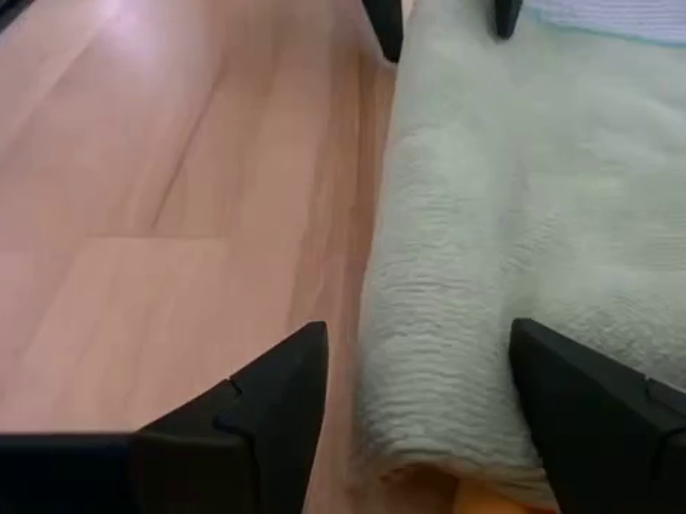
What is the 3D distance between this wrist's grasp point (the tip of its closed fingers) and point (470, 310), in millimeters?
15

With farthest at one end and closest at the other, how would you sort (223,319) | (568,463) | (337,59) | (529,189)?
(337,59) > (529,189) > (223,319) > (568,463)

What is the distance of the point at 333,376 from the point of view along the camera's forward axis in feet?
0.404

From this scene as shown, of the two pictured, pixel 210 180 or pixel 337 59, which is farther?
pixel 337 59

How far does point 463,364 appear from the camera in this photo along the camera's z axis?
10.2 centimetres

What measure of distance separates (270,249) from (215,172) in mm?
43

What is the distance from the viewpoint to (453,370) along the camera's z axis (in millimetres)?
101

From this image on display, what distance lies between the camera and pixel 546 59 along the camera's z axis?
20.3 centimetres

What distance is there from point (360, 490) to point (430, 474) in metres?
0.017

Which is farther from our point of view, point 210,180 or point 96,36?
point 96,36

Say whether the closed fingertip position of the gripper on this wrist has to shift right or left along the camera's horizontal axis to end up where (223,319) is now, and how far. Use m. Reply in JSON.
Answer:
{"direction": "left", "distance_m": 0.052}

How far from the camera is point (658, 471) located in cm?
5.6

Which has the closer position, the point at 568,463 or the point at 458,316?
the point at 568,463

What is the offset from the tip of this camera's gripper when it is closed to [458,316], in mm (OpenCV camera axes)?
(10, -5, 1)

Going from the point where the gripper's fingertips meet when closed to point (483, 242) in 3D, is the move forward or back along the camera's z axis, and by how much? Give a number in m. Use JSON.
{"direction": "forward", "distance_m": 0.020}

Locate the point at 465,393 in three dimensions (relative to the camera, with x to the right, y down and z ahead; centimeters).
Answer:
(2.7, 3.0, 9.8)

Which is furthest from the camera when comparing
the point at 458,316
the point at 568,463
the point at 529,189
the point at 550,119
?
the point at 550,119

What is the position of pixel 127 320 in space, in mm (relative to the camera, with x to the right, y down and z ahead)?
(-61, 18, 135)

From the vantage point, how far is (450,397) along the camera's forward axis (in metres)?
0.097

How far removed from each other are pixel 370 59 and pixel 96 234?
5.69 inches

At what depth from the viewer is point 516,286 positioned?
0.126 meters

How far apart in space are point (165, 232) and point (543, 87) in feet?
0.527

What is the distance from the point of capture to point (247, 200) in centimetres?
16.4

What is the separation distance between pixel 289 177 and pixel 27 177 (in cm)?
9.3

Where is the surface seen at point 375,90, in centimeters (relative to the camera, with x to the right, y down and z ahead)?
(1.5, -7.4, 20.5)

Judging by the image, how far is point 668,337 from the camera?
0.106 meters
